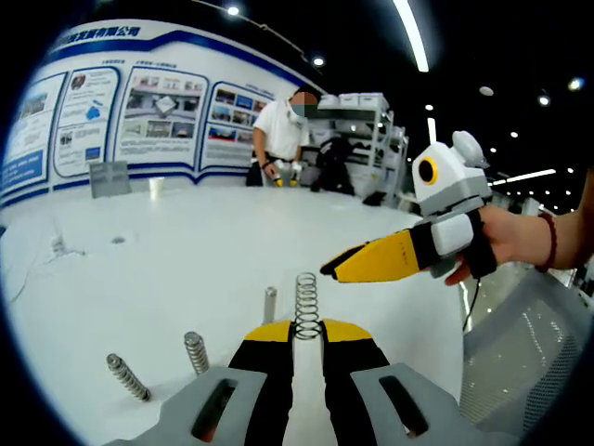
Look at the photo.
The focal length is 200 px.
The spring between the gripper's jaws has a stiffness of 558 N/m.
Compare the depth of the white table at (187, 252) and the point at (270, 303). Which is farther? Tell me briefly.
=> The white table, by depth.
I need to know which of the point at (213, 136) and the point at (200, 283) is farther from the camera. Tell me briefly.
=> The point at (213, 136), I'd say.
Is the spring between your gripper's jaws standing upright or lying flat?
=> Standing upright
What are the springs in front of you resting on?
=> A white table
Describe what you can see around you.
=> Several metal springs are in front of my yellow-tipped gripper on a white table, and a hand on the right holds another yellow, black and grey gripper. Across the table stands a person in a white shirt, with information panels on the wall and a shelf of boxes behind. The ceiling is dark with bright lights.
What's the camera depth reading for the point at (180, 272)? Tell me briefly.
=> The point at (180, 272) sits about 27 cm away.
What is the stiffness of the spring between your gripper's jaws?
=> 558 N/m
